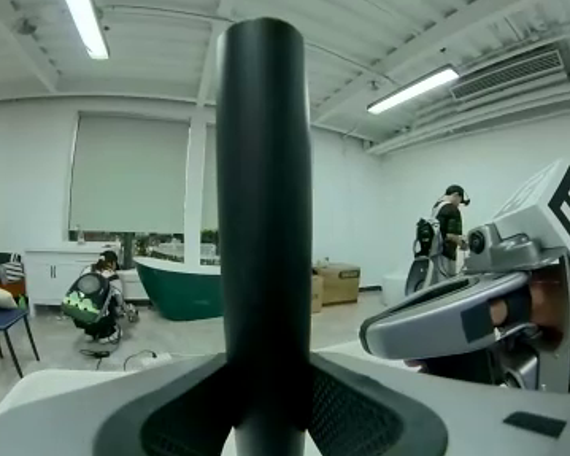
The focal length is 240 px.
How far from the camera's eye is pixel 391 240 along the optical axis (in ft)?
13.799

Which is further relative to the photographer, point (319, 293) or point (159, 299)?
point (319, 293)

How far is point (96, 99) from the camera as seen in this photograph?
237.9cm

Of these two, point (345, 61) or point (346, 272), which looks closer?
point (345, 61)

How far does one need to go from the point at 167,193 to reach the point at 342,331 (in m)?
2.698

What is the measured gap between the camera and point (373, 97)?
2.938m

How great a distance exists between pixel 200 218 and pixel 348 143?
277.2cm

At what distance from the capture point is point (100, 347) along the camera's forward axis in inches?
59.12

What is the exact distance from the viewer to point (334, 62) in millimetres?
2336

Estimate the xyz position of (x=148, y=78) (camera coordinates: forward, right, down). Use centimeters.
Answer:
(240.2, -161.5, -184.3)

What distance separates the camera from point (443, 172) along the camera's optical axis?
3258 mm

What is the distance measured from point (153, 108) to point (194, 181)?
113.6cm

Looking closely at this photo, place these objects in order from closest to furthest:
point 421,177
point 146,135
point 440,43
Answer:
point 440,43 < point 146,135 < point 421,177

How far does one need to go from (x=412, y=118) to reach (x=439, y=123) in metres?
0.645

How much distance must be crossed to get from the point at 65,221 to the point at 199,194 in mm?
1737

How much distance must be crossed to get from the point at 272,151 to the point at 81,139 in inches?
142.76

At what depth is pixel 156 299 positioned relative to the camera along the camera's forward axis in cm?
217.7

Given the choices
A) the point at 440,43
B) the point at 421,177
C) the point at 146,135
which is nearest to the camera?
the point at 440,43

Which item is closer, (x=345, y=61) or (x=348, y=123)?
(x=345, y=61)

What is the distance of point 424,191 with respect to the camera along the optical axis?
11.696ft

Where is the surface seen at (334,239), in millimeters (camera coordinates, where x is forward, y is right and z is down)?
(3900, 805, 179)

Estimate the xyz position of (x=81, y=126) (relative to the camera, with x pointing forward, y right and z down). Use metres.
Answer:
(2.372, -2.582, -1.359)

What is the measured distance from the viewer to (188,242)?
9.486ft
